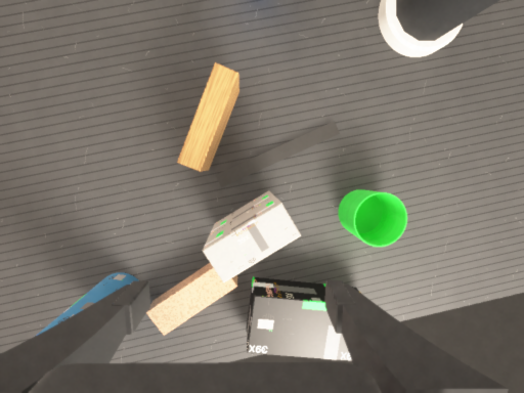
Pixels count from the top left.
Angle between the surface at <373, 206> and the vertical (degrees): 90
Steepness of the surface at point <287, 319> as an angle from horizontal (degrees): 0
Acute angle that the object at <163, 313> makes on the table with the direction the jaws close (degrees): 34
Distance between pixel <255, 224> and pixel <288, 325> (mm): 138
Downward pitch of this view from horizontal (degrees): 83
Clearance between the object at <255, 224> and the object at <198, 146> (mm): 56
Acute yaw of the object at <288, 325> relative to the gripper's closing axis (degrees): 7
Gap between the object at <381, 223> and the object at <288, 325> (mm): 66
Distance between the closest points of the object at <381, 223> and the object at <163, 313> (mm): 138
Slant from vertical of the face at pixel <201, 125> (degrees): 90
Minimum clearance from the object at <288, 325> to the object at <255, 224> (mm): 47
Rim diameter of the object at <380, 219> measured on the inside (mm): 54
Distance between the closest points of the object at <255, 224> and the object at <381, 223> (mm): 65
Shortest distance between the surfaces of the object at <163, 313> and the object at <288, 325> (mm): 18
